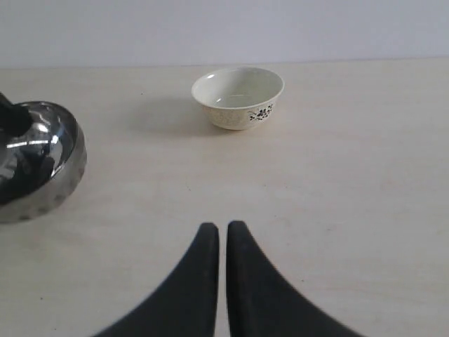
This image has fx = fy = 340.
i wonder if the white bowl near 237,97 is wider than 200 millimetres no
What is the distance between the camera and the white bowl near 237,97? 524 millimetres
